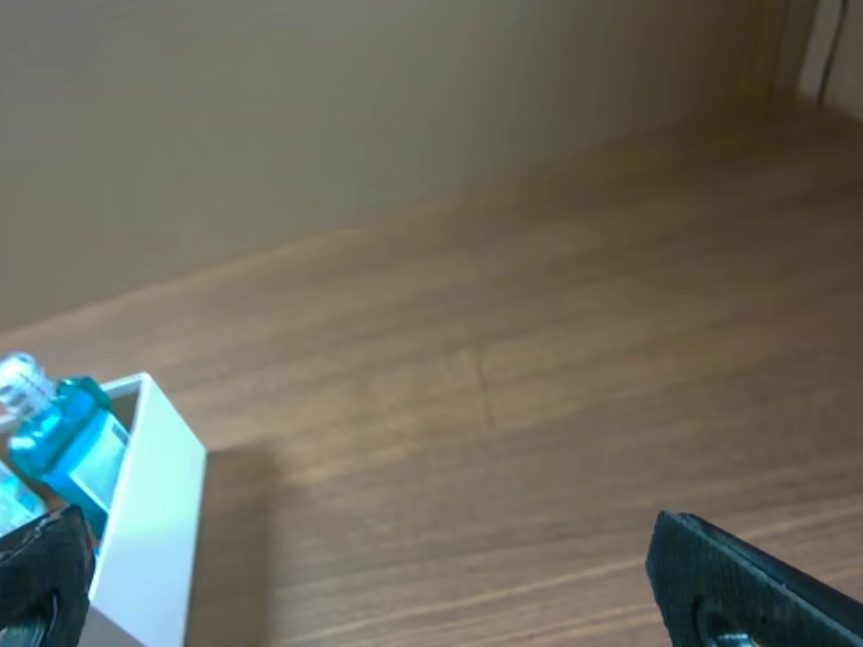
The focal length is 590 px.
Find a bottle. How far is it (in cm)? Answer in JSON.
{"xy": [69, 441], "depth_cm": 39.8}
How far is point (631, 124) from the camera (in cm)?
72.3
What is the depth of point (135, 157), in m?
0.665
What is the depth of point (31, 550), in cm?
7.7
